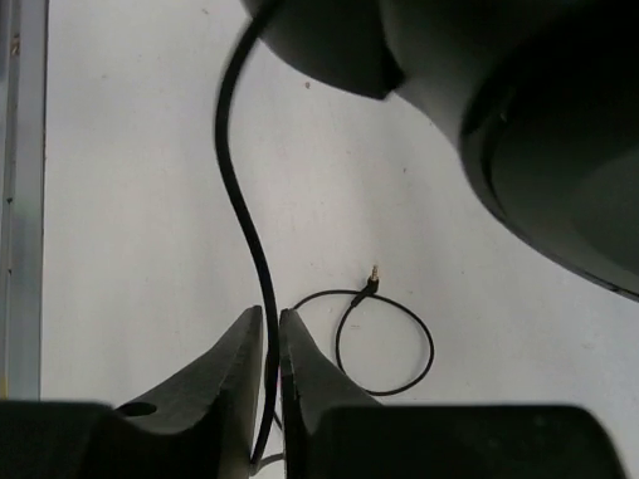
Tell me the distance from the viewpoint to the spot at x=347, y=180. 37 cm.
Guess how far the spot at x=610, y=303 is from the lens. 34 cm.
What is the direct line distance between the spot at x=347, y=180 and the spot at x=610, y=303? 20 cm.
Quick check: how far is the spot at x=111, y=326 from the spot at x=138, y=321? 2 cm.
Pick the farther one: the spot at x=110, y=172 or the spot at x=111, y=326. The spot at x=110, y=172.
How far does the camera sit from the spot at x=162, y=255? 33 cm.
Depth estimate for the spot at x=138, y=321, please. 31 cm.
